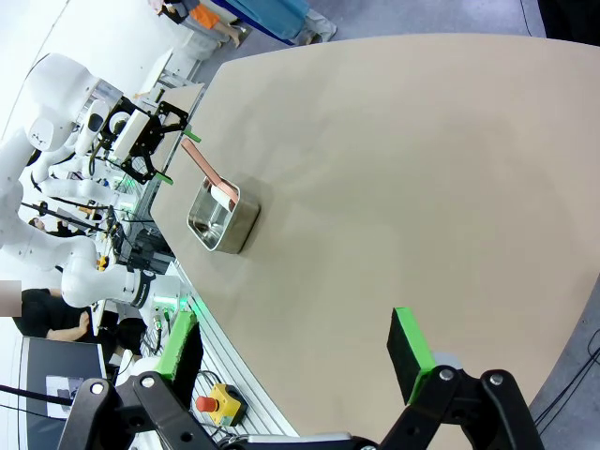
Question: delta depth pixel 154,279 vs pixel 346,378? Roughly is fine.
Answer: Pixel 154,279 sits 64 centimeters further back.

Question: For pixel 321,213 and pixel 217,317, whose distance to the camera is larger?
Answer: Pixel 217,317 is further.

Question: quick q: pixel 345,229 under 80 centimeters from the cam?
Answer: yes

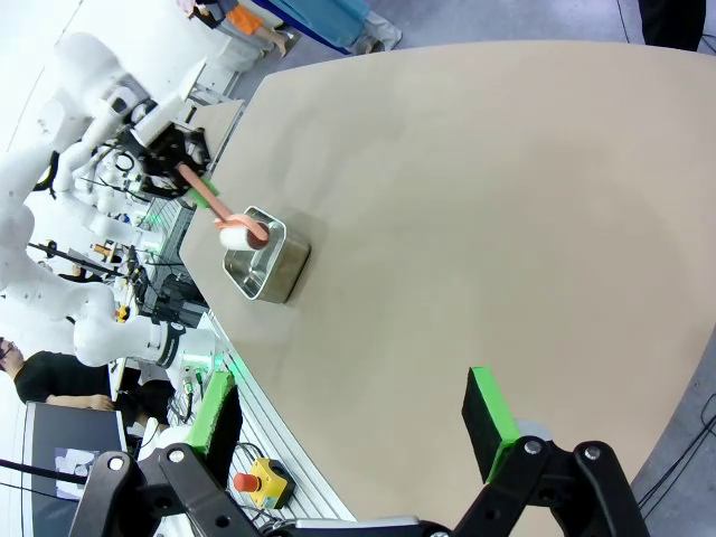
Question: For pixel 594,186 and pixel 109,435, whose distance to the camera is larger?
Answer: Pixel 109,435 is further.

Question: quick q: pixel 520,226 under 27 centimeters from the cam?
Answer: no

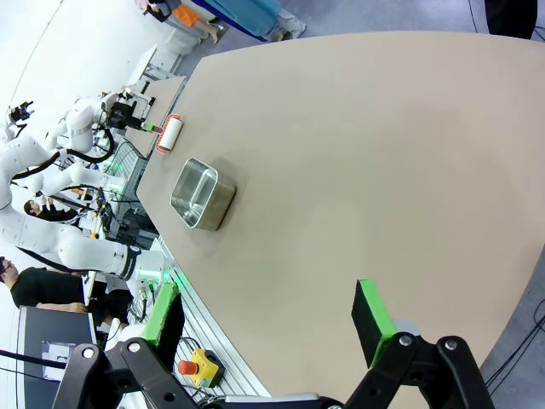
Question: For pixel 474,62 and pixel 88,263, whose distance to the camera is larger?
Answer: Pixel 88,263 is further.

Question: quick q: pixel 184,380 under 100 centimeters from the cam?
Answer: yes

